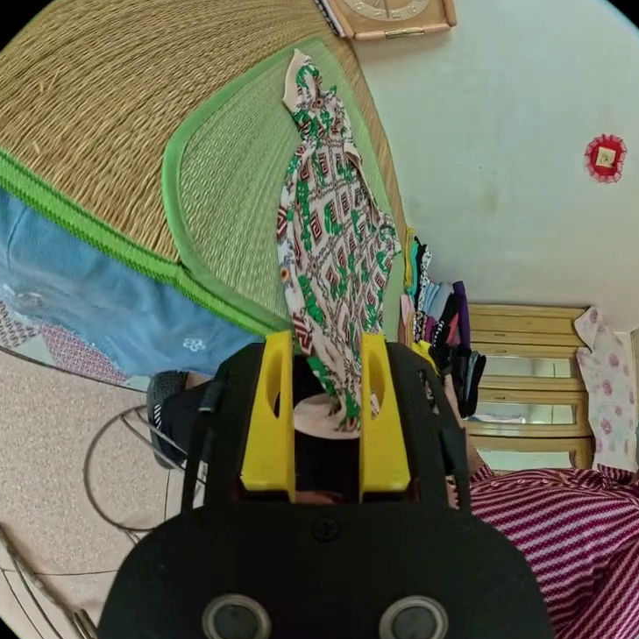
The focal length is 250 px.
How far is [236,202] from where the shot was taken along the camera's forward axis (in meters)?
0.22

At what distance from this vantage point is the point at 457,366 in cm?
125.9

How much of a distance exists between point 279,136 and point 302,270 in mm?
187

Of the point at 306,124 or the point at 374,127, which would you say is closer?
the point at 306,124

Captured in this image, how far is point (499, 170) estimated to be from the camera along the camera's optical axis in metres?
0.82

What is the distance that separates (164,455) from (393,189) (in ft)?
4.18

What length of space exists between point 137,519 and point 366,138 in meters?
1.43

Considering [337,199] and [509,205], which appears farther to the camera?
[509,205]

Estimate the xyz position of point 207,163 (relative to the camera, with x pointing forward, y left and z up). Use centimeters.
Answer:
(18.0, 9.7, 13.7)

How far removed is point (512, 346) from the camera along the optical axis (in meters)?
1.59

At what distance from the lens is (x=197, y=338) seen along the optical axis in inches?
8.64

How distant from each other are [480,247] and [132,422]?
1.87 meters

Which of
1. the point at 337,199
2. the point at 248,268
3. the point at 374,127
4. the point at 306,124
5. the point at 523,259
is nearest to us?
the point at 248,268

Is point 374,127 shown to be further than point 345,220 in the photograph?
Yes

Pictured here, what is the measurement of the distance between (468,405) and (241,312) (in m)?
1.44

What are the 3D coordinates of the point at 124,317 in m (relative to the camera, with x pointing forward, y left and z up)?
(0.172, 0.166, 0.006)

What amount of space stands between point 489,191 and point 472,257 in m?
0.55

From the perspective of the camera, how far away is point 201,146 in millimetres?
173

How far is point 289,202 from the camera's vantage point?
11.05 inches

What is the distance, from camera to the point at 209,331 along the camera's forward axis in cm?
21.5

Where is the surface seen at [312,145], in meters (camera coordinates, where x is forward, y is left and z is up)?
(0.321, 0.012, 0.260)

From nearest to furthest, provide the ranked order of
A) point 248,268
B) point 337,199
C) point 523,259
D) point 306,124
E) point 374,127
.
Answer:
point 248,268
point 306,124
point 337,199
point 374,127
point 523,259

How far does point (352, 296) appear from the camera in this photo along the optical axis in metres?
0.52
